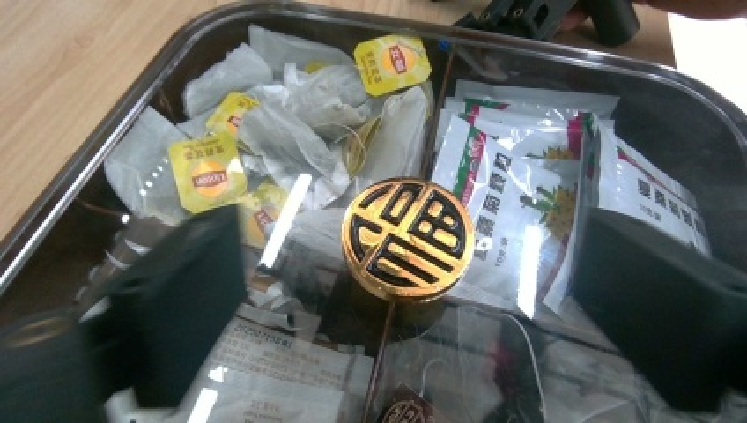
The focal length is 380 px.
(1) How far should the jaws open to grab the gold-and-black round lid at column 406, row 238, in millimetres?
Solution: 32 millimetres
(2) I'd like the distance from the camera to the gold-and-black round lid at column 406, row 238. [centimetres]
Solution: 9.4 centimetres
